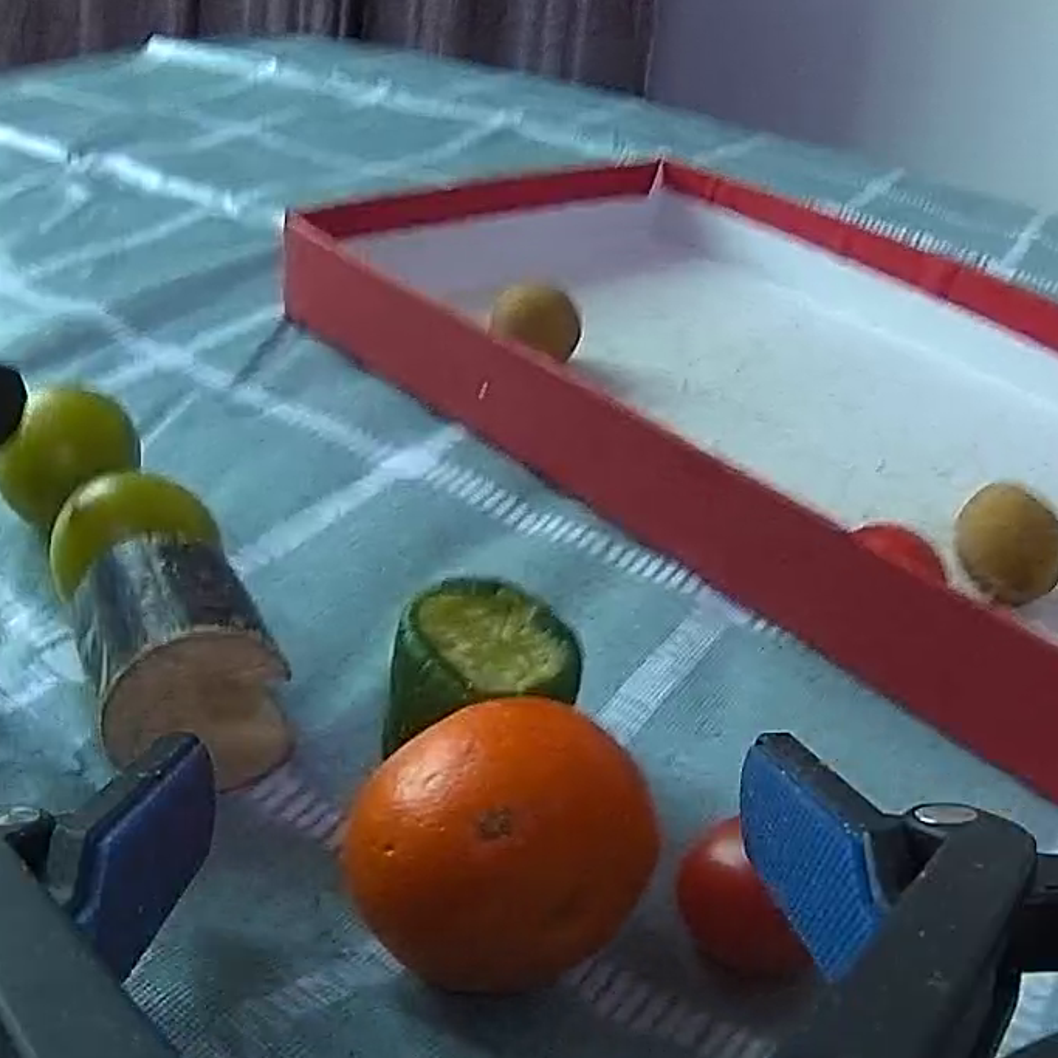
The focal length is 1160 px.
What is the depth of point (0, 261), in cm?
39.6
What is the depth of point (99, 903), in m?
0.09
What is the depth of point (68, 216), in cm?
44.2
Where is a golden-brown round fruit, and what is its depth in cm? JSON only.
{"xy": [1012, 539], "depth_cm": 24.9}
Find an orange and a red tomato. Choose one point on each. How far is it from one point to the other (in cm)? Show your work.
Orange: at (504, 840), depth ~ 14.2 cm
Red tomato: at (736, 924), depth ~ 16.1 cm
Gap in the image plane ~ 4.1 cm
Depth gap = 16.1 - 14.2 = 1.9 cm
Total distance = sqrt(gap in the image plane**2 + depth gap**2) = sqrt(4.1**2 + 1.9**2) = 4.5 cm
